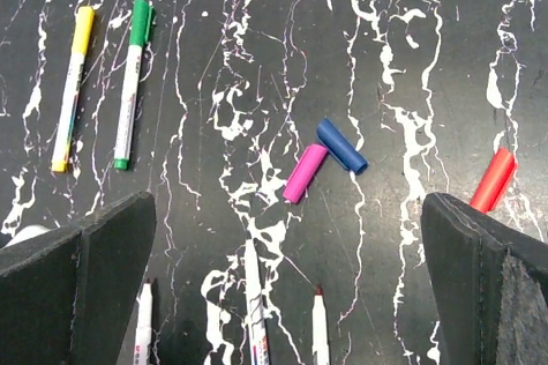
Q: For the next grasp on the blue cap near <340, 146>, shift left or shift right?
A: right
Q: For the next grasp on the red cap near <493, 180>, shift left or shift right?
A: right
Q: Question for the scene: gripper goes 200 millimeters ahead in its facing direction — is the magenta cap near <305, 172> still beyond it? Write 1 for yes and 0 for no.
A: 0
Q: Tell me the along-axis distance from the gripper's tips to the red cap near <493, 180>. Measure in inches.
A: 2.9 inches
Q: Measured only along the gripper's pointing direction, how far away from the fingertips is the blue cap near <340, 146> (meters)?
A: 0.109 meters
